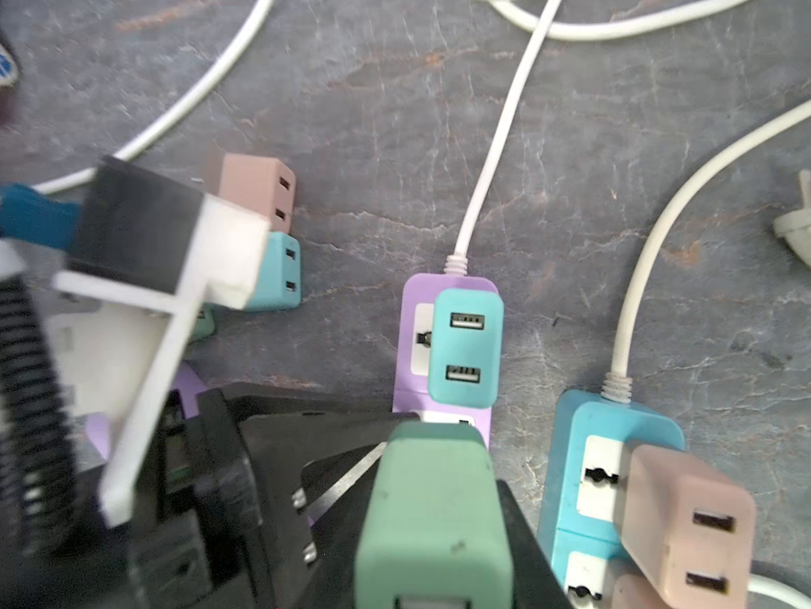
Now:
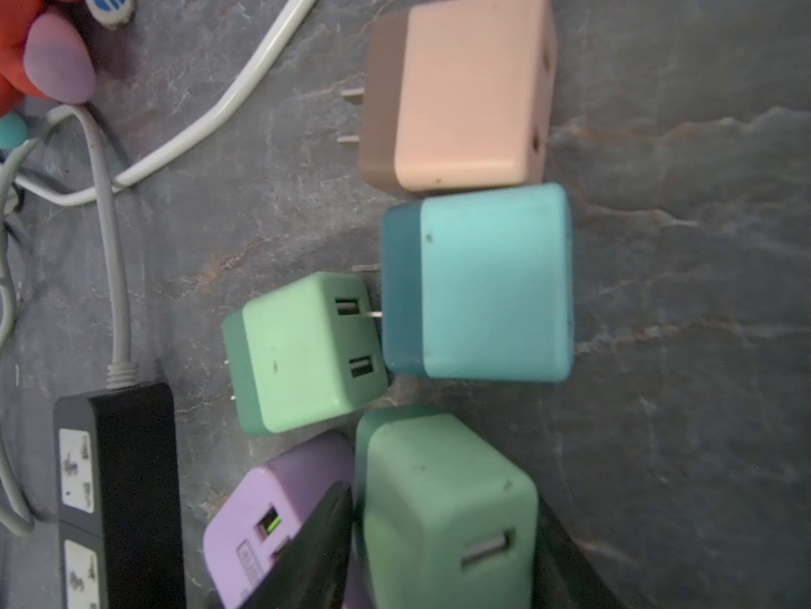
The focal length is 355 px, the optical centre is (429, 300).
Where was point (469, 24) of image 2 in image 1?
[249, 167]
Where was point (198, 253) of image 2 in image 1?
hidden
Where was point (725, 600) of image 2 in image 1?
[350, 390]
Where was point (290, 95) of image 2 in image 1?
[158, 168]
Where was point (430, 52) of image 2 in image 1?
[233, 175]
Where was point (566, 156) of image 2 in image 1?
[299, 220]
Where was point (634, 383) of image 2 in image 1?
[322, 312]
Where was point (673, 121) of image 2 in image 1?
[335, 212]
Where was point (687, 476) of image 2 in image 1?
[339, 346]
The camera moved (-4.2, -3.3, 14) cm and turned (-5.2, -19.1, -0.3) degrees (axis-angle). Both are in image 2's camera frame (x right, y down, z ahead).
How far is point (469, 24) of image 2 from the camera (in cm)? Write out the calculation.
In image 1: (249, 167)
Lens distortion: small, but non-square pixels can throw off triangulation
Estimated depth ≈ 8.1 cm
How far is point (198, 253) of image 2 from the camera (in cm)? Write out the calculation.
In image 1: hidden, so can't triangulate
Estimated depth ≈ 17.2 cm
